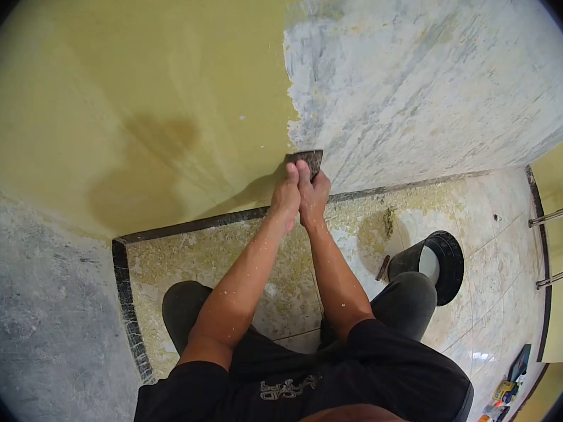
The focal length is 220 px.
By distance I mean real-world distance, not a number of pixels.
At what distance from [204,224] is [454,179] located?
1197 millimetres

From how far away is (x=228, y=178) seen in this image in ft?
1.413

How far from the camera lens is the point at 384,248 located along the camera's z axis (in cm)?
76.0

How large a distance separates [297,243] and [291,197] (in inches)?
15.67

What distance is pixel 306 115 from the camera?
0.961ft

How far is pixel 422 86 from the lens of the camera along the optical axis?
0.789 ft

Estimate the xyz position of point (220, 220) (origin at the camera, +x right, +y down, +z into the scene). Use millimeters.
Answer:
(-203, 31, 701)

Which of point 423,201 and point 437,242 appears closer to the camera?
point 437,242

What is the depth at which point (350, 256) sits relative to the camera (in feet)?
2.442

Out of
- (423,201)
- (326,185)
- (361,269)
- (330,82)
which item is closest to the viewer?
(330,82)

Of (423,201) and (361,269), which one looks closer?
(361,269)

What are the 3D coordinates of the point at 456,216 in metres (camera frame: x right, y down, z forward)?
(0.855, 0.028, 0.813)

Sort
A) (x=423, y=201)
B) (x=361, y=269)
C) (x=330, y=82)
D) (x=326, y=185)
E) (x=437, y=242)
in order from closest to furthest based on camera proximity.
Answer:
(x=330, y=82)
(x=326, y=185)
(x=437, y=242)
(x=361, y=269)
(x=423, y=201)

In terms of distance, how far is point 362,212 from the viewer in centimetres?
79.0

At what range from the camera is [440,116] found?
31.4 centimetres

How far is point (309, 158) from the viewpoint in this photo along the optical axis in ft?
1.317

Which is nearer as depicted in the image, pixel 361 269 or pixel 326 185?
pixel 326 185

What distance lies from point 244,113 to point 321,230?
9.85 inches

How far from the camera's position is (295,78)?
218mm

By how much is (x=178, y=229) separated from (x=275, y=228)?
1.520 feet

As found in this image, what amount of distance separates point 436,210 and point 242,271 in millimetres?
935

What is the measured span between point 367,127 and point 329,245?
9.05 inches

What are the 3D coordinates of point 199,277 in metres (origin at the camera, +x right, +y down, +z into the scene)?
(-0.284, 0.229, 0.690)
